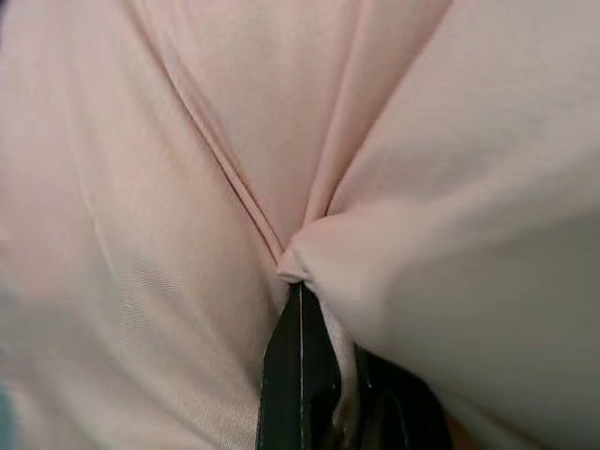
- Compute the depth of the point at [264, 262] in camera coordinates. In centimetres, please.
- about 8.8 centimetres
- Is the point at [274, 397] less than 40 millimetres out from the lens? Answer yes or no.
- no
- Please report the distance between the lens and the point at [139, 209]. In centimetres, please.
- about 8.9 centimetres
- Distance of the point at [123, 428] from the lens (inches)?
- about 4.0 inches
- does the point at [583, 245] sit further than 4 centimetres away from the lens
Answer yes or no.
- yes
